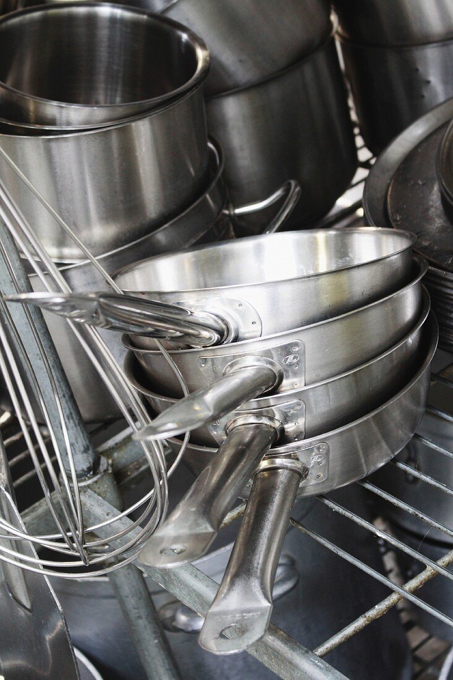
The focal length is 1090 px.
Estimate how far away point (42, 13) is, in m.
1.11
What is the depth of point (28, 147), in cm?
94.6
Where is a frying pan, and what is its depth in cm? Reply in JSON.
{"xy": [278, 497], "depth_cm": 74.7}
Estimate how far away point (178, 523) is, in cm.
65.2
